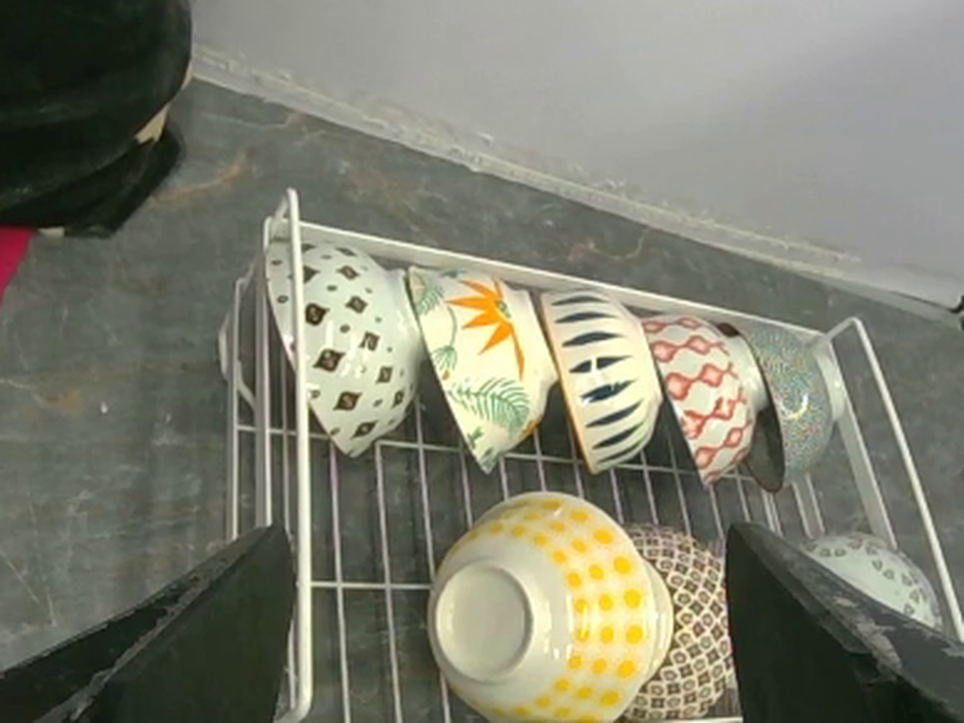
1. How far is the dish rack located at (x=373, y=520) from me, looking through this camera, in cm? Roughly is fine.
About 56 centimetres
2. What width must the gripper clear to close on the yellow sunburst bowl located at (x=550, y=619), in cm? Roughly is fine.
About 11 centimetres
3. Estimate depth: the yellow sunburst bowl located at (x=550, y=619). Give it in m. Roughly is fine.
About 0.43 metres
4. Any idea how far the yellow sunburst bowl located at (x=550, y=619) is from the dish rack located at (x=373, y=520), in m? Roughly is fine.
About 0.17 metres
